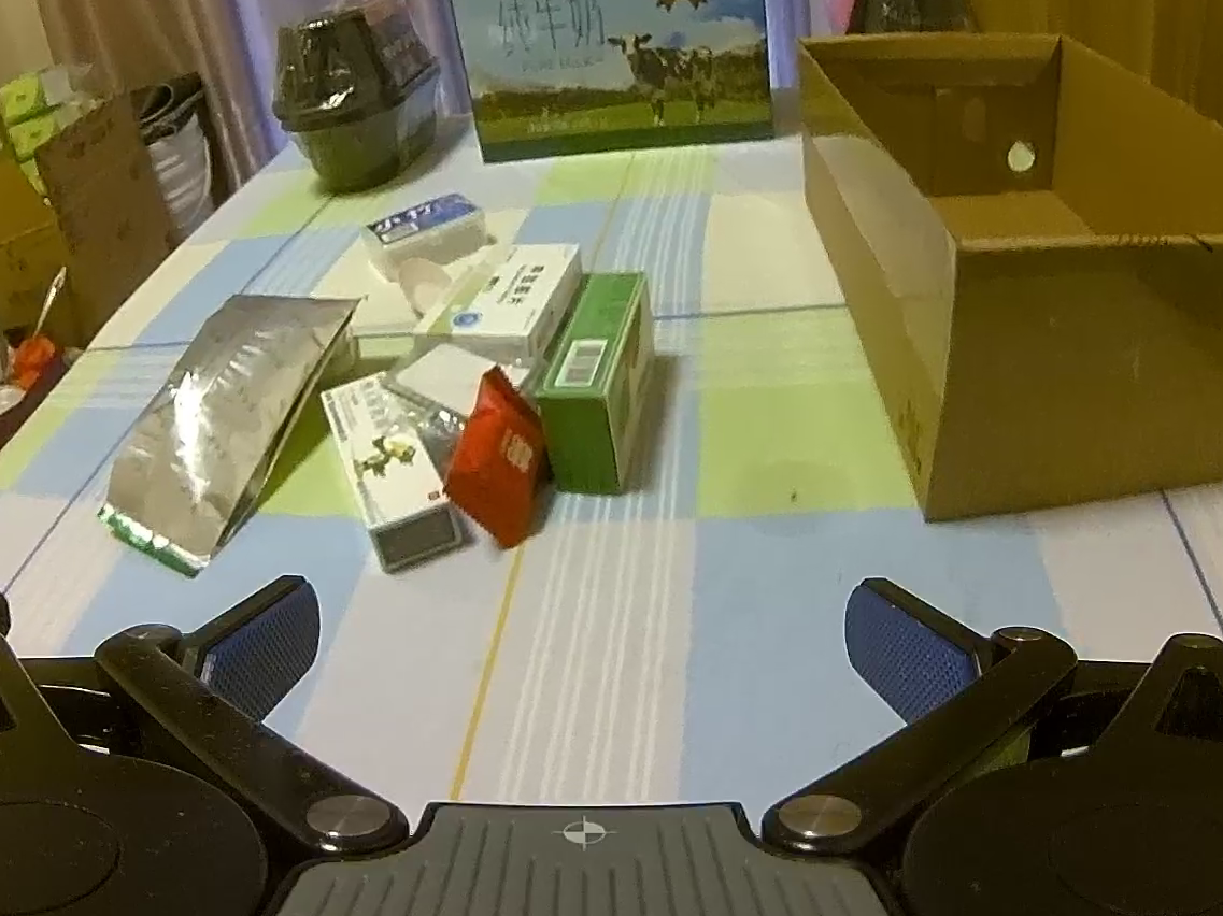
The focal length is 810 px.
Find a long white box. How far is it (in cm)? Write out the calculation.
Position in the image: (393, 482)
Opposite edges: (350, 485), (427, 454)
Span in pixels = sqrt((427 - 350)**2 + (485 - 454)**2) = 83 px
Physical span ~ 3.9 cm
Distance = focal length * physical span / span in pixels = 810 * 3.9 / 83 = 38.1 cm
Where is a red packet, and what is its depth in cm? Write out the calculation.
Position in the image: (502, 471)
Opposite edges: (480, 528), (524, 398)
Span in pixels = sqrt((524 - 480)**2 + (528 - 398)**2) = 137 px
Physical span ~ 6.4 cm
Distance = focal length * physical span / span in pixels = 810 * 6.4 / 137 = 37.8 cm
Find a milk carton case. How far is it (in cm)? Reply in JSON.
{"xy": [613, 41], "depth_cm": 66.5}
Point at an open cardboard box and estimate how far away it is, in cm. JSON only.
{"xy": [1070, 283], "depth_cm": 24.9}
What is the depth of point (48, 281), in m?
1.155
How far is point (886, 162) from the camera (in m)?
0.321
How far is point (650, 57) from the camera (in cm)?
67.0
